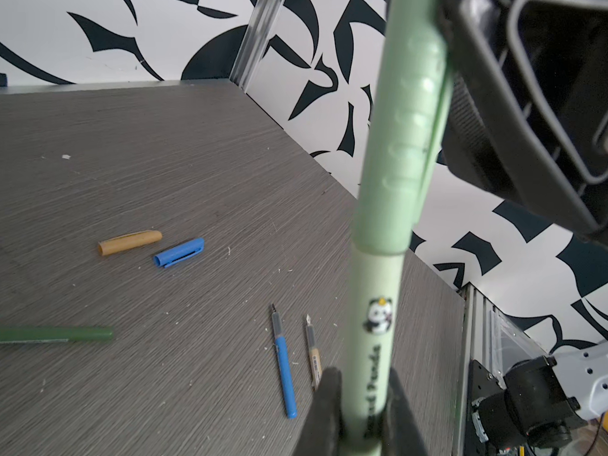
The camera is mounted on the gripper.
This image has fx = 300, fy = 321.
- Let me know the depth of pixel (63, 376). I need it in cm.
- 28.7 cm.
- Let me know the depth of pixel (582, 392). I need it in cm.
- 31.2 cm.
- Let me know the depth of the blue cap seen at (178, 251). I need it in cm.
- 38.7 cm.
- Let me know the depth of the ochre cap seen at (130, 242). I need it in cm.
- 37.0 cm.
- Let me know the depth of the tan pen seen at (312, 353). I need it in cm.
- 38.5 cm.
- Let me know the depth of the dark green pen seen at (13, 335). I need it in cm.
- 28.3 cm.
